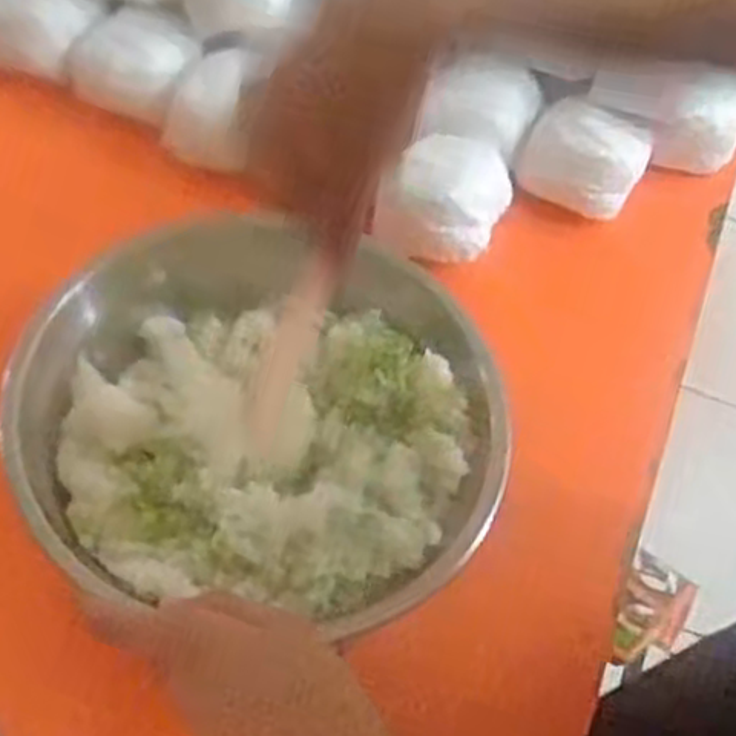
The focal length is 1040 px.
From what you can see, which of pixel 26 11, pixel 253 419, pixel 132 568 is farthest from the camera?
pixel 26 11

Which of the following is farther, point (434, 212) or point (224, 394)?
point (434, 212)

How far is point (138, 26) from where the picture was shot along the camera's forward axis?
660 mm

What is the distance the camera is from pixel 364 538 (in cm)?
47.0

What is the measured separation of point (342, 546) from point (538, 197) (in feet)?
0.981

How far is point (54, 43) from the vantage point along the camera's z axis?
667 mm

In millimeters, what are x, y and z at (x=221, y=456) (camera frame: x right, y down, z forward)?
(-70, 42, 489)

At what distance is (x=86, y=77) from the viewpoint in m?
0.655

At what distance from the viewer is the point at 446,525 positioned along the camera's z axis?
1.612ft

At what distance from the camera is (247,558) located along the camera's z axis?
0.456 m

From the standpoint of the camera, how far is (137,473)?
1.581ft

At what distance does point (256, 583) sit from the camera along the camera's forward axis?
0.460 metres

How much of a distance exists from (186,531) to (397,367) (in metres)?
0.133

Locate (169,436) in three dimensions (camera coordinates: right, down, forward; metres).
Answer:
(-0.096, 0.033, 0.499)

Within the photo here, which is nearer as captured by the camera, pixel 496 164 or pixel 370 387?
pixel 370 387

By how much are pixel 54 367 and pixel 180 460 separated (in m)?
0.084

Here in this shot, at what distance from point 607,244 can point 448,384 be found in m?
0.244

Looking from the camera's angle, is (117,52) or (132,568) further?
(117,52)

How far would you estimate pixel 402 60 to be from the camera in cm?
36.3

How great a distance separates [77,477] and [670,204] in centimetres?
42.5

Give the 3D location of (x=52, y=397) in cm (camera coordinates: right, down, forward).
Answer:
(-15.8, 1.5, 51.0)

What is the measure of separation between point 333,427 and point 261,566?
8.7 cm

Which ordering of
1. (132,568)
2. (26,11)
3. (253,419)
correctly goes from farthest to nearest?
(26,11)
(253,419)
(132,568)
